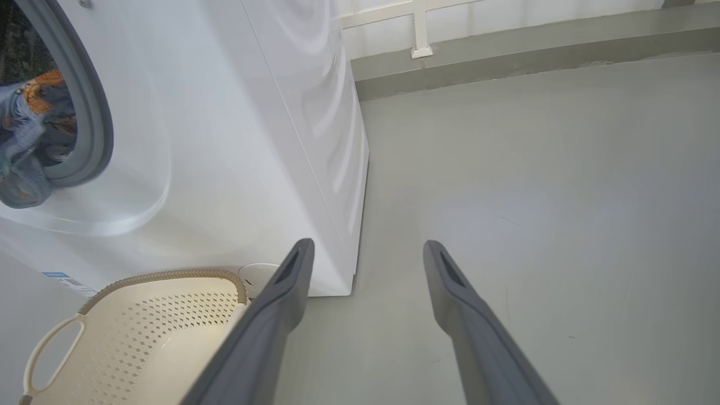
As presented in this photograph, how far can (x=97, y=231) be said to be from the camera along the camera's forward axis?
35.8cm

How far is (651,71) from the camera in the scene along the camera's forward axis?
2.216ft

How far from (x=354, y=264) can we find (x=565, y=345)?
0.950ft

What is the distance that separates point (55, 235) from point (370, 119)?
2.313 ft

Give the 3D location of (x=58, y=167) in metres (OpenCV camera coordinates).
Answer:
(-0.351, -0.040, 0.304)

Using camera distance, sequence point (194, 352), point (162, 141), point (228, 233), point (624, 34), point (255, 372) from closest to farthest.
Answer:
point (255, 372) < point (162, 141) < point (228, 233) < point (194, 352) < point (624, 34)

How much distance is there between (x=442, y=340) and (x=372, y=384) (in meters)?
0.10

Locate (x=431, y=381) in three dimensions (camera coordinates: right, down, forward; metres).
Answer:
(0.087, 0.218, 0.329)

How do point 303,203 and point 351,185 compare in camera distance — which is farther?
point 351,185

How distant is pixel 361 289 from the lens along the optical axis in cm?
43.9

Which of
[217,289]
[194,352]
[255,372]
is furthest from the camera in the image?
[194,352]

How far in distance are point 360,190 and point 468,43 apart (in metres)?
0.71

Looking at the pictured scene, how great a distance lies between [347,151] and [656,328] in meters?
0.47

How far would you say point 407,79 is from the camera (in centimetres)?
82.7

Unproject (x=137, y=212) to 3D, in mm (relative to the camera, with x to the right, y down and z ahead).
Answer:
(-273, 13, 332)

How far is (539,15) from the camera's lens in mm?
868

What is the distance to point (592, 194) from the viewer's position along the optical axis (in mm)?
462

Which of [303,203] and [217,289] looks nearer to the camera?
[303,203]

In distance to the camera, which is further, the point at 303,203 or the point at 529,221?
the point at 529,221

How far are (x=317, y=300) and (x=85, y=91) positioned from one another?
0.38 m

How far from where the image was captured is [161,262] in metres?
0.39

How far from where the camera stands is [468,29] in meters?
0.91

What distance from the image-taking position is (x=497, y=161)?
1.884 ft
